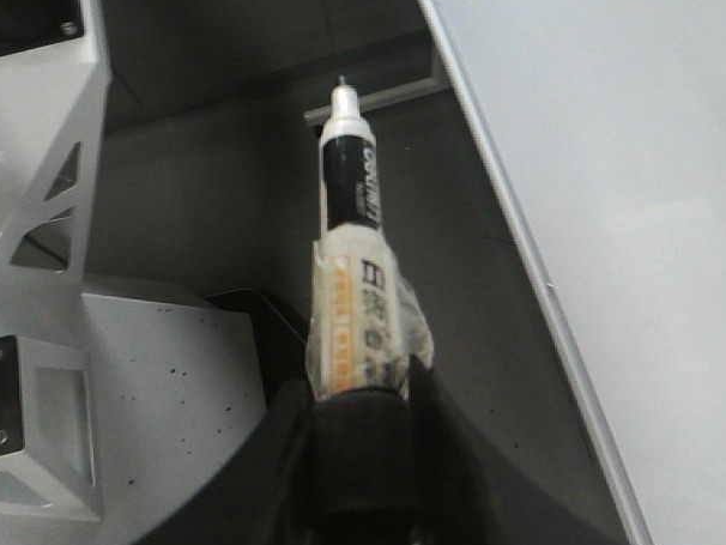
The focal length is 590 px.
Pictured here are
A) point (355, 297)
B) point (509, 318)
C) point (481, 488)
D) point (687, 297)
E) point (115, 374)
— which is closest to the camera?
point (481, 488)

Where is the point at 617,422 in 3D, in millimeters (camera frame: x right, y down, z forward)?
(164, 97, 389)

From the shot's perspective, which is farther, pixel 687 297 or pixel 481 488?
pixel 687 297

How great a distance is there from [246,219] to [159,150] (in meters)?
0.268

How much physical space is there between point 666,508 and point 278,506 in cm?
36.7

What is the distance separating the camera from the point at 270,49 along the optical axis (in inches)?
47.87

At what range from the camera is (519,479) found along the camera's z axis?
7.6 cm

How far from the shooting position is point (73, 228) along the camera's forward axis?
53.1cm

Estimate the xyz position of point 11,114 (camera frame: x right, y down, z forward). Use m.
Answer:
(-0.267, -0.120, 0.447)

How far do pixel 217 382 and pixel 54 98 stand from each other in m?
0.441

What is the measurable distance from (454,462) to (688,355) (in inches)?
12.31

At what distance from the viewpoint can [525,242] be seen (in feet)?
1.465

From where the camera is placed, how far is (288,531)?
70 mm

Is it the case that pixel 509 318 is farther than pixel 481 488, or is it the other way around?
pixel 509 318

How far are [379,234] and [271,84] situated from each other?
1251 millimetres

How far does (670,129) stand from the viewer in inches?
13.45

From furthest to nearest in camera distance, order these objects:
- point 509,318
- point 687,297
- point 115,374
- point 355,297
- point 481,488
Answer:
point 509,318, point 115,374, point 687,297, point 355,297, point 481,488

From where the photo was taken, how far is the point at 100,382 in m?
0.587

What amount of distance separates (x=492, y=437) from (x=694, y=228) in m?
0.775

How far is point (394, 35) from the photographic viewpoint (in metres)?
1.275

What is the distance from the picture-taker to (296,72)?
1.289 metres

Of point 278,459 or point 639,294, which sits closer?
point 278,459

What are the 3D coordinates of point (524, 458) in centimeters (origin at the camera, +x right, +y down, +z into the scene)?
(27.5, 31.7, 102.6)
